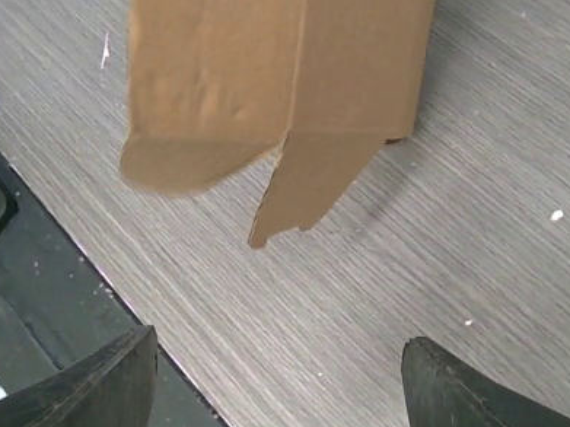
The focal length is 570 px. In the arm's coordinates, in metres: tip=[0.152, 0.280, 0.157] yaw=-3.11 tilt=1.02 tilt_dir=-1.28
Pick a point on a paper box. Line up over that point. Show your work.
Paper box: pixel (273, 31)
Where the gripper would land: (394, 340)
Offset right in the picture ≈ -0.004 m
Offset up in the picture ≈ 0.090 m
Picture right, in the arm's axes = (cos(yaw), sin(yaw)) = (cos(-3.11), sin(-3.11)) = (-1.000, -0.032)
Picture up, in the arm's axes = (-sin(yaw), cos(yaw)) = (0.032, -1.000)
Move = offset right * picture right + offset up * picture up = -0.004 * (-1.000, -0.032) + 0.090 * (0.032, -1.000) = (0.007, -0.090) m
Goal = tip + move = (0.152, 0.280) + (0.007, -0.090) = (0.159, 0.190) m
Distance to move = sqrt(0.007^2 + (-0.090)^2) = 0.090 m
Lined up before moving (within 0.02 m)? 0.090 >= 0.02, so no
